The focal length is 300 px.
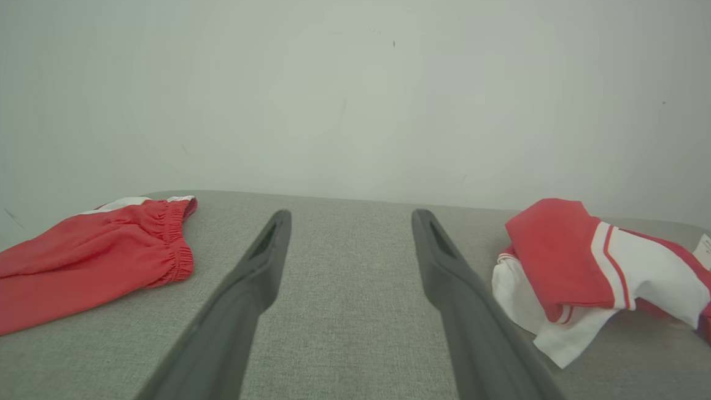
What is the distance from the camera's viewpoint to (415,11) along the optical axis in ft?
1.73

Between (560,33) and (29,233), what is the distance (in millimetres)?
1252

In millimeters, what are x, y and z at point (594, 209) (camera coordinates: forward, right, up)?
(675, 545, -22)

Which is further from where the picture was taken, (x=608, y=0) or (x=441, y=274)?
(x=608, y=0)

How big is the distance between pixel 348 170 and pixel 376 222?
249 mm

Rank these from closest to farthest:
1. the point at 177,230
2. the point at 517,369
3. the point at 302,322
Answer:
the point at 517,369, the point at 302,322, the point at 177,230

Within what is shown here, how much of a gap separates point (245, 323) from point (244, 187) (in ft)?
2.04

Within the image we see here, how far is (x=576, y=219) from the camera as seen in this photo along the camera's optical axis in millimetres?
304

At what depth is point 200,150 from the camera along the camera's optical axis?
0.62 meters

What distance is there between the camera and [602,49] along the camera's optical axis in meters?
0.55

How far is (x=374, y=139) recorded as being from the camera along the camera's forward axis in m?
0.61

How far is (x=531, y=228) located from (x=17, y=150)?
98.5cm

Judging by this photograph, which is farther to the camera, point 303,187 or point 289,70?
point 303,187

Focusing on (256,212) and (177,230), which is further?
(256,212)

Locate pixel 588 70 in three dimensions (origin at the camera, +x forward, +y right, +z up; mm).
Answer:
(567, 444, 246)

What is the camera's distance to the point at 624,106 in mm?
593

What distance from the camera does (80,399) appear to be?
0.18 metres

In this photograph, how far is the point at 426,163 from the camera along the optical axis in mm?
634

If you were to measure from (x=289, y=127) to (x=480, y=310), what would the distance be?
1.913 ft

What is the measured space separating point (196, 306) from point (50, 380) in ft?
0.35

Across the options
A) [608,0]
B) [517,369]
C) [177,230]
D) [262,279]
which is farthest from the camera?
[608,0]

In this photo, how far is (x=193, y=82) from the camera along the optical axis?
0.56m

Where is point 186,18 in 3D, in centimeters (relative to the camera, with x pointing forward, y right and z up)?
(52.4, -30.3, 32.8)
